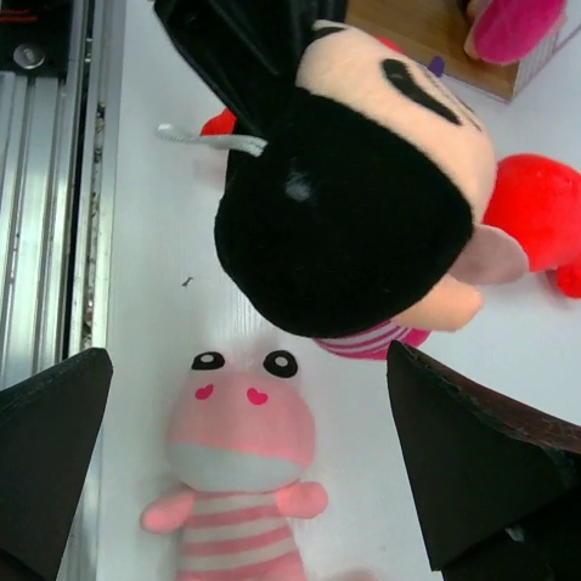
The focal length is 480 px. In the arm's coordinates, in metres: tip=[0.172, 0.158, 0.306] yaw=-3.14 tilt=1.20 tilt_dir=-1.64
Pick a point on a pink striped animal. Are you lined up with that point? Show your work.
Pink striped animal: pixel (241, 436)
Spot straight below the gripper: (206, 415)
Error right in the image ≈ 0.025 m
Error up in the image ≈ -0.015 m
Image right, in the arm's axes = (cos(yaw), sin(yaw)) = (cos(-3.14), sin(-3.14)) = (-1.000, -0.002)
Image up, in the arm's axes = (-sin(yaw), cos(yaw)) = (0.002, -1.000)
Move = error right · image right + error up · image up = 0.025 · (-1.000, -0.002) + (-0.015) · (0.002, -1.000) = (-0.025, 0.015) m
Target = tip + move = (0.172, 0.158) + (-0.025, 0.015) = (0.147, 0.173) m
Length of the move = √((-0.025)² + 0.015²) = 0.029 m
Lined up (within 0.02 m)? 0.029 ≥ 0.02, so no
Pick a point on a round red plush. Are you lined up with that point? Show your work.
Round red plush: pixel (543, 203)
Spot straight below the gripper: (206, 415)
Error right in the image ≈ 0.294 m
Error up in the image ≈ 0.183 m
Image right, in the arm's axes = (cos(yaw), sin(yaw)) = (cos(-3.14), sin(-3.14)) = (-1.000, -0.002)
Image up, in the arm's axes = (-sin(yaw), cos(yaw)) = (0.002, -1.000)
Move = error right · image right + error up · image up = 0.294 · (-1.000, -0.002) + 0.183 · (0.002, -1.000) = (-0.294, -0.184) m
Target = tip + move = (0.172, 0.158) + (-0.294, -0.184) = (-0.122, -0.026) m
Length of the move = √((-0.294)² + (-0.184)²) = 0.347 m
Lined up (within 0.02 m)? 0.347 ≥ 0.02, so no
